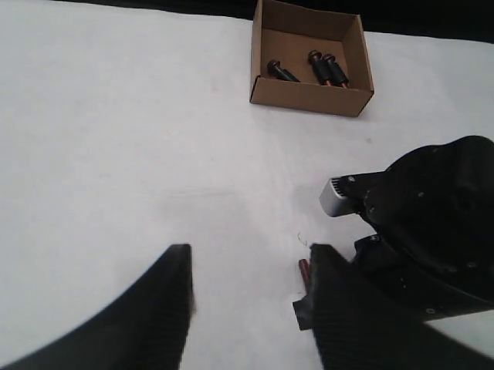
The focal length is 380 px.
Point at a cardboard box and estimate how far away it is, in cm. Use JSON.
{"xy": [287, 30], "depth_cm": 58.4}
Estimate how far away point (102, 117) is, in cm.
45.6
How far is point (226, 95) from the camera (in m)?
0.51
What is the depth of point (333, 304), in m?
0.09
